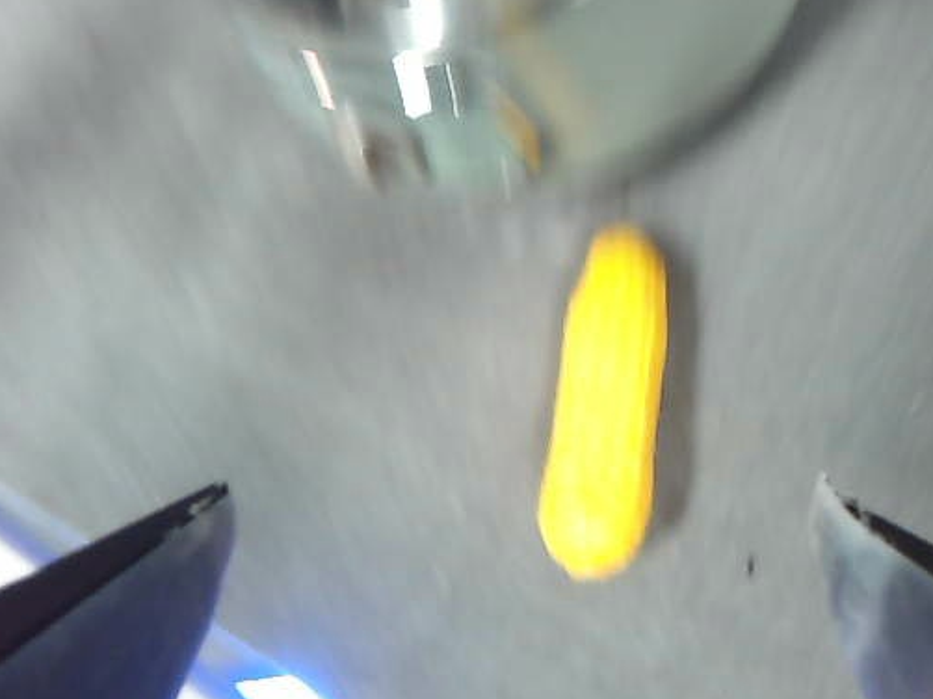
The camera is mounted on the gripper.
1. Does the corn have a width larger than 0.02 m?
yes
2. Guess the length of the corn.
~0.142 m
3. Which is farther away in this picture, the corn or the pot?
the corn
